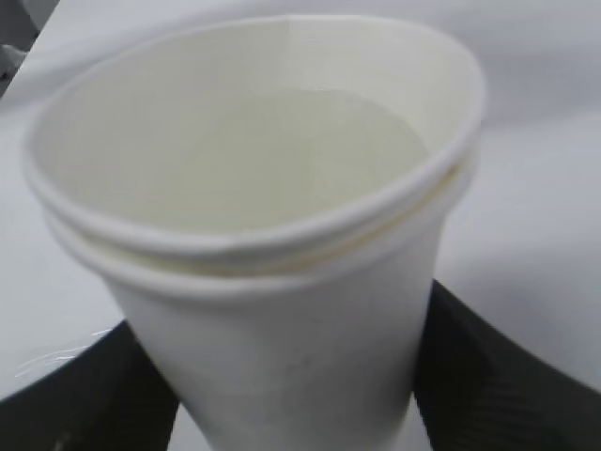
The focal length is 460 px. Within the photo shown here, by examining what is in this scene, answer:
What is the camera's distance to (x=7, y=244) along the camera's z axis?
0.284 metres

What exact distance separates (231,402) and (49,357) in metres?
0.173

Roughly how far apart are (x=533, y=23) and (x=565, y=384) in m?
0.310

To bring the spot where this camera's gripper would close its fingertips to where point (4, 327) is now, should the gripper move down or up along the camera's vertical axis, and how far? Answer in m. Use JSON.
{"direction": "down", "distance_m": 0.035}

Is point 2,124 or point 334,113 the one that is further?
point 2,124

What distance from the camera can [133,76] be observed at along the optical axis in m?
0.096

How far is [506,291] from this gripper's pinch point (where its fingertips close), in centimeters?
10.2

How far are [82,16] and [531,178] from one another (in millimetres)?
585

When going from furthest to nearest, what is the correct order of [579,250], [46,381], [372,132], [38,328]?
1. [38,328]
2. [579,250]
3. [372,132]
4. [46,381]

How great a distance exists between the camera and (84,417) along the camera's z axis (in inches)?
2.50

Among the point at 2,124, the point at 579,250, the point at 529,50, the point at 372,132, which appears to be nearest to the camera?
the point at 372,132

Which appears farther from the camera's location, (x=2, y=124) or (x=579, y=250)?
(x=2, y=124)

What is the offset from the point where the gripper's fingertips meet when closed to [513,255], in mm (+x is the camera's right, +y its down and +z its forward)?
(89, -6, 72)

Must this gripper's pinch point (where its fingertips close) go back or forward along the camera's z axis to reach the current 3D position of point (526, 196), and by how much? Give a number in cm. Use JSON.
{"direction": "forward", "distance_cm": 9.2}

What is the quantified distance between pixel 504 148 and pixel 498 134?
12mm

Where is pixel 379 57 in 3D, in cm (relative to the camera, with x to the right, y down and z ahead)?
(1.6, -3.2, 9.7)

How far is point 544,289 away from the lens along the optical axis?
0.588ft

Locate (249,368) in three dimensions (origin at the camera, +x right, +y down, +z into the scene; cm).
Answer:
(-0.8, 2.5, 7.2)

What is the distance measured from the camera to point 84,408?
6.6cm

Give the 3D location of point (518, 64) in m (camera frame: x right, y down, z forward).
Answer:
(0.134, -0.089, 0.287)

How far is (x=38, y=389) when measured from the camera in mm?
71

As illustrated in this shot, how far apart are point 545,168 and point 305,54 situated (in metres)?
0.166

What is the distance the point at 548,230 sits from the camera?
198mm

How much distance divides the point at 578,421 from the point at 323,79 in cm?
8.0

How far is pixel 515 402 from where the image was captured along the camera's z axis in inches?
2.70

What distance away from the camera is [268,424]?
0.084 m

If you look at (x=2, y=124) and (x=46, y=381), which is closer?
(x=46, y=381)
